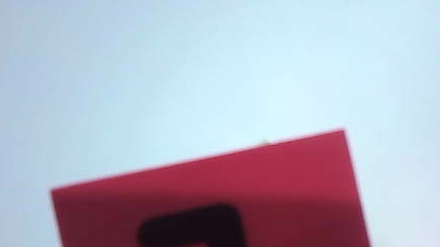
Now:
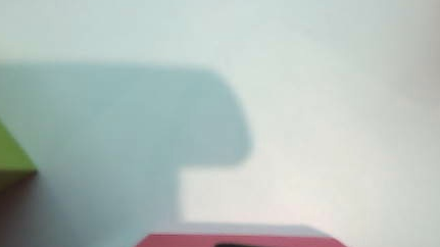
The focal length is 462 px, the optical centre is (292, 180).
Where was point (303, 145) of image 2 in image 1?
out of view
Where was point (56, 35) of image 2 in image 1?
[357, 174]
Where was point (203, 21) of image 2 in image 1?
[430, 155]
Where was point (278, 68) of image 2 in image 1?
out of view
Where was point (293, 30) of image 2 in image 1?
out of view
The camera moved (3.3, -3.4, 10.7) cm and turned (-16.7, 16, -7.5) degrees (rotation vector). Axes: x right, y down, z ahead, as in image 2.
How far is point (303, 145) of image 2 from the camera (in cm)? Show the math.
In image 1: out of view, so can't triangulate
Depth ≈ 13.0 cm
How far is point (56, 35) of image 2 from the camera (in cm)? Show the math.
In image 1: (357, 174)
Lens distortion: small
With the camera's turn undone = (357, 174) rotated by (16.7, -16, 7.5) degrees = (236, 35)
Disparity in x = 236 - 56 = 180 px
Pixels from centre = 236 - 292 = -56 px
Depth = (focal length × move right - pixels from centre × move ahead) / disparity = (462 × 3.3 - (-56) × 10.7) / 180 = (1524.6 - (-599.2)) / 180 = 2123.8 / 180 = 11.8 cm
